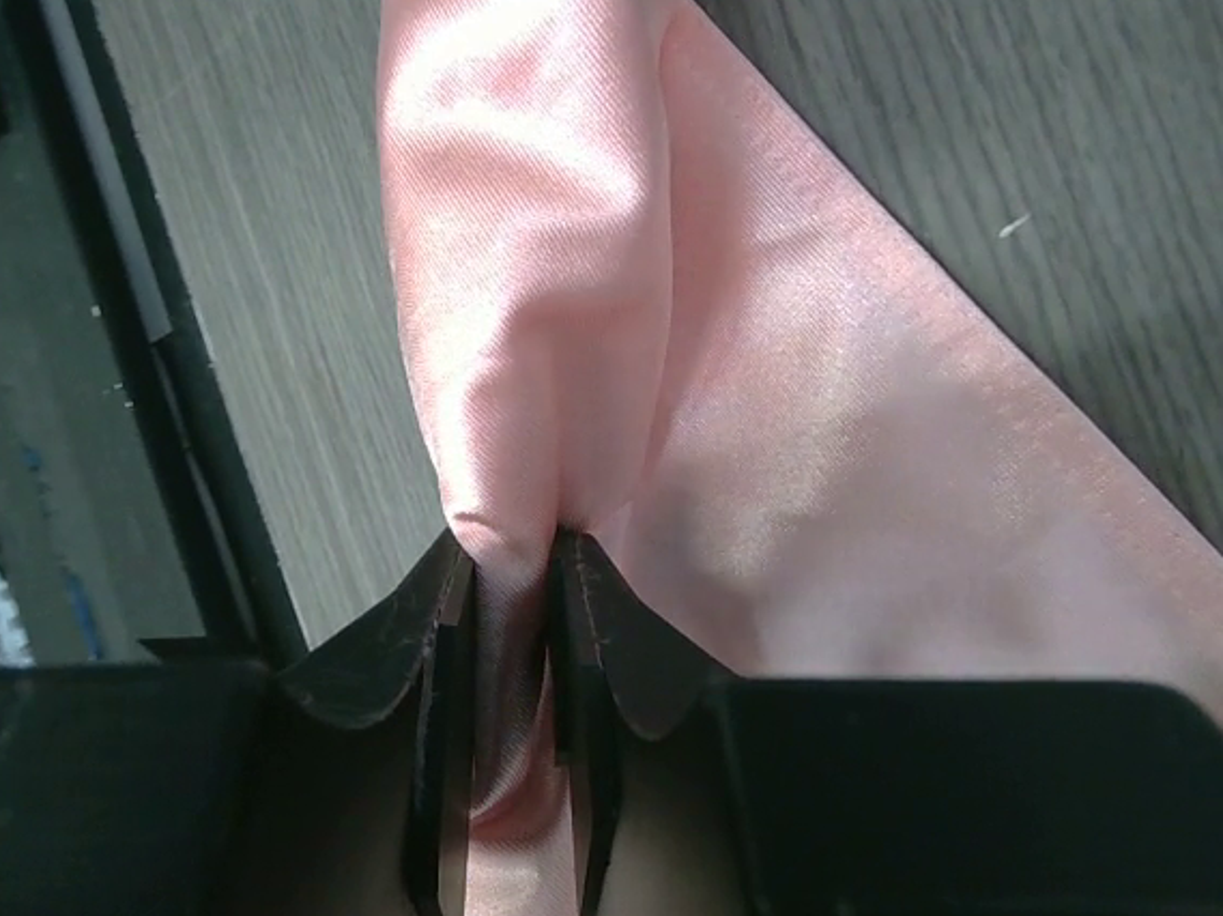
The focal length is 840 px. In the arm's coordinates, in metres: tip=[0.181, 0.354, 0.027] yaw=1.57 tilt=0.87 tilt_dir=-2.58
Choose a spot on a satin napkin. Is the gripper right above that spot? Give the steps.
Satin napkin: at (680, 347)
Where the gripper would land: (561, 537)
Gap right in the image ≈ 0.026 m
Gap up in the image ≈ 0.037 m
Image right, in the arm's axes = (cos(yaw), sin(yaw)) = (cos(1.57), sin(1.57)) = (0.001, 1.000)
Image up, in the arm's axes = (-sin(yaw), cos(yaw)) = (-1.000, 0.001)
Move = gap right × image right + gap up × image up = 0.026 × (0.001, 1.000) + 0.037 × (-1.000, 0.001) = (-0.037, 0.026) m
Target = tip + move = (0.181, 0.354) + (-0.037, 0.026) = (0.144, 0.380) m
Length of the move = √((-0.037)² + 0.026²) = 0.045 m
Lined up (within 0.02 m)? 0.045 ≥ 0.02, so no
